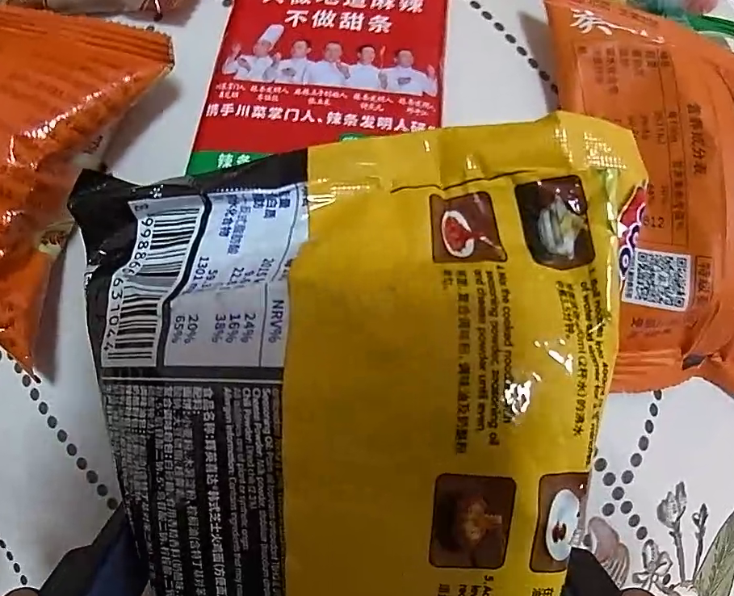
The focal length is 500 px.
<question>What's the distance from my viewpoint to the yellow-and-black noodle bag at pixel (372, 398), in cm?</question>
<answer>8.1 centimetres</answer>
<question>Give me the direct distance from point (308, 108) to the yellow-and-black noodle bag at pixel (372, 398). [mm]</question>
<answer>92 millimetres</answer>
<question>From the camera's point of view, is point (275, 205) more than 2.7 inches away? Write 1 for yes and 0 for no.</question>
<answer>1</answer>
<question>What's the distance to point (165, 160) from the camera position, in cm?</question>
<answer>13.6 centimetres</answer>
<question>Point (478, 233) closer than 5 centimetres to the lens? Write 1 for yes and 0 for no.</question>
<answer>0</answer>
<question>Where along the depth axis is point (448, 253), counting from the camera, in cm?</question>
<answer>8.8 centimetres</answer>
